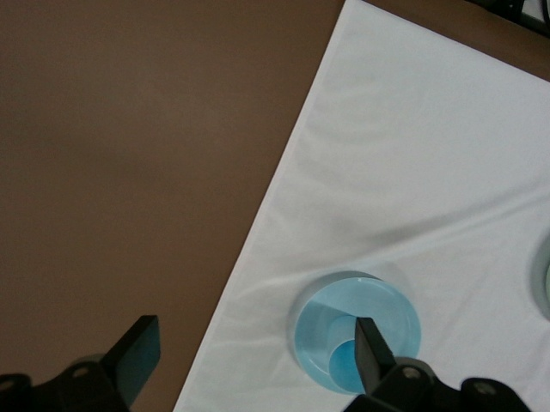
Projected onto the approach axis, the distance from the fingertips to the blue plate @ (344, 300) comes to 31 cm.
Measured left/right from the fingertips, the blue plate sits 11 cm to the right.
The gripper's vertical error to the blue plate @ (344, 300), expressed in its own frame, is 10 cm down.
